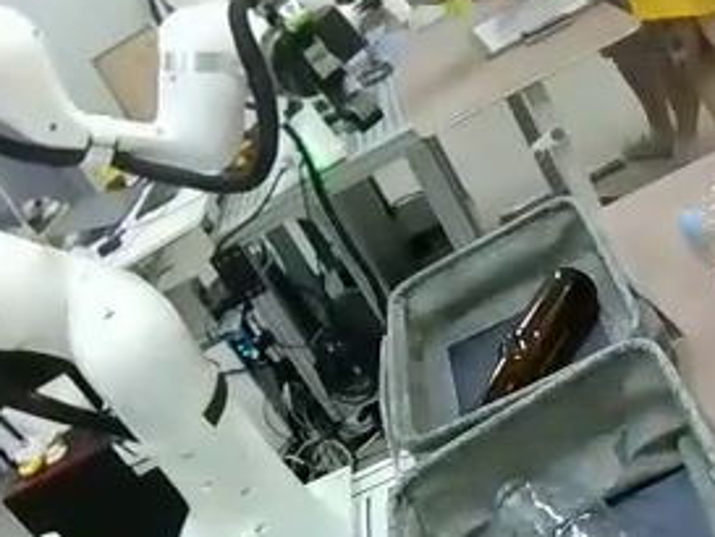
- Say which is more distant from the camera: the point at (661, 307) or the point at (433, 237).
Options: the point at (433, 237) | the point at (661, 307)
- the point at (433, 237)
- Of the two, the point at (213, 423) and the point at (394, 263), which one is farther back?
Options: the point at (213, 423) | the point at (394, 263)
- the point at (394, 263)
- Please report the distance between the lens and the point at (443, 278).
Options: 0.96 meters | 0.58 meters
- 0.96 meters
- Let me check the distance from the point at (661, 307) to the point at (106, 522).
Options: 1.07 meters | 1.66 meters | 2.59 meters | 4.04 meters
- 1.66 meters
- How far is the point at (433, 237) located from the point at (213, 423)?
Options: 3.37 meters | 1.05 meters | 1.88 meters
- 1.88 meters
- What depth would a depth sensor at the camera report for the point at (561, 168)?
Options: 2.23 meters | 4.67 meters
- 2.23 meters
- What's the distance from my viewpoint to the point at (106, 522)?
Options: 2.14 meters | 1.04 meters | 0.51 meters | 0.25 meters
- 2.14 meters
